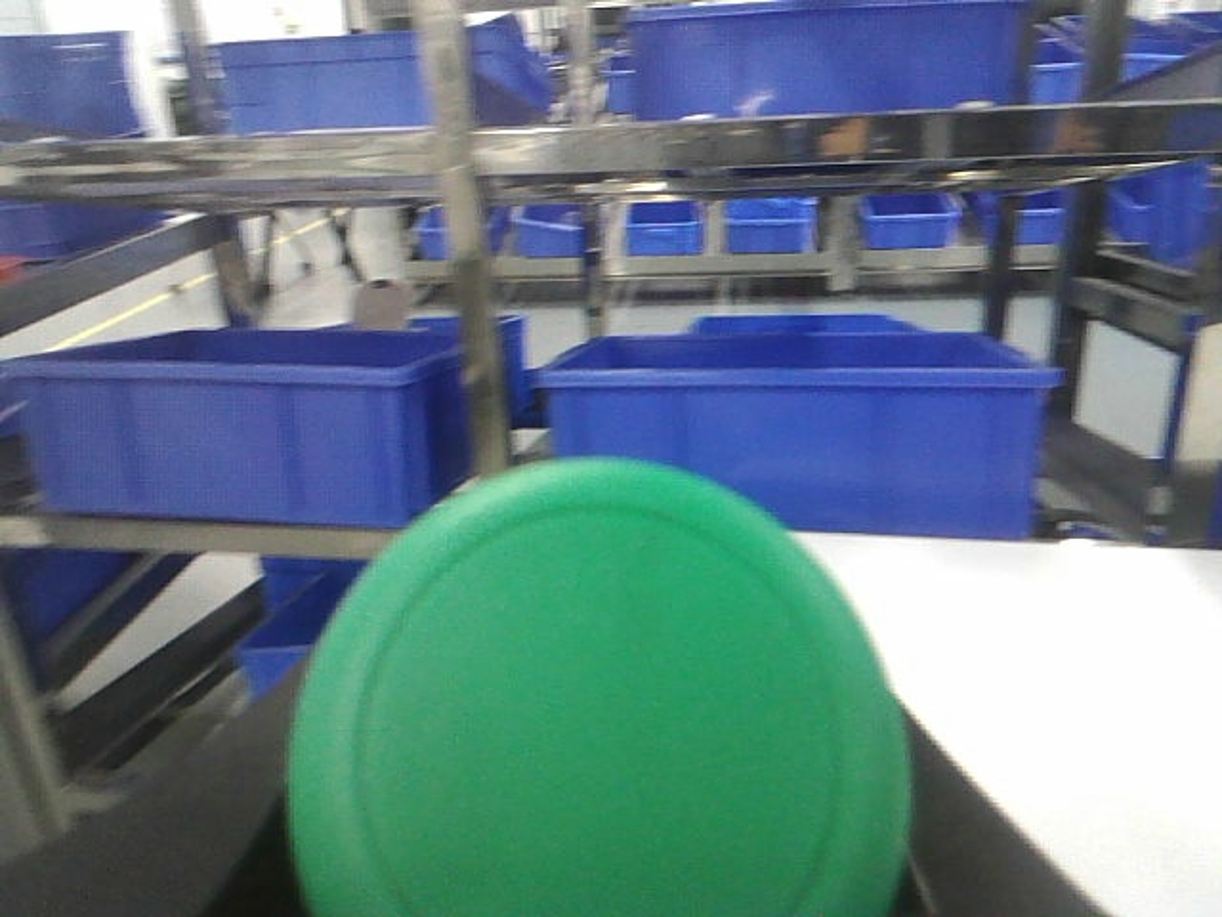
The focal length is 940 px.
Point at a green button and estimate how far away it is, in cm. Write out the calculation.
Location: (600, 702)
Opposite edges: (300, 687), (890, 687)
Apparent size = 890 - 300 = 590 px
Physical size ≈ 4.3 cm
Distance = focal length · physical size / apparent size = 940 · 4.3 / 590 = 6.9 cm
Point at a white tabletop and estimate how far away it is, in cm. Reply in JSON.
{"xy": [1070, 669], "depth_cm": 65.0}
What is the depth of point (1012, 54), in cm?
109.5
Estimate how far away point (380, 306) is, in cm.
160.4
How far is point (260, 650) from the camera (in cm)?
127.4
